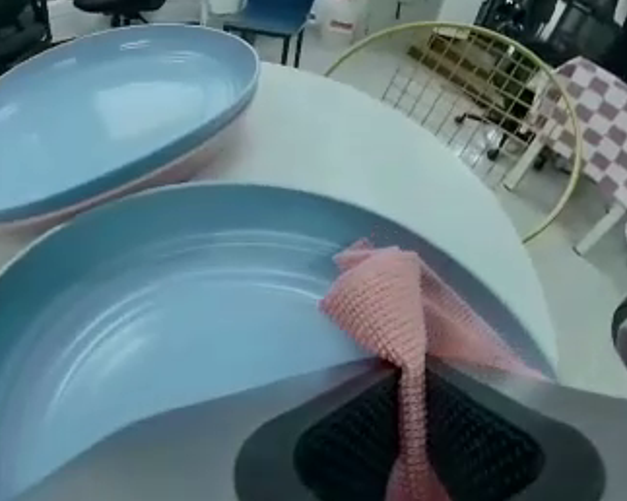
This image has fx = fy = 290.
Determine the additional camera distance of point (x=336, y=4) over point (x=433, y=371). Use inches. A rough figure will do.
73
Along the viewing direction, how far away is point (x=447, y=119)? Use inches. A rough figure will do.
68
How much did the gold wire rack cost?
Can't tell from the photo
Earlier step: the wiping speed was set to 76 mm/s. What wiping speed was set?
The wiping speed was set to 76 mm/s.
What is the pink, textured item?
A piece of cloth
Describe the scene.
A gripper holds a pink textured cloth over a large blue dish on a white table. Another blue dish sits nearby, and a round gold wire rack is at the table's far side. Chairs and a table with a checkered cover are in the background.
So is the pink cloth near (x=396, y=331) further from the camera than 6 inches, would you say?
no
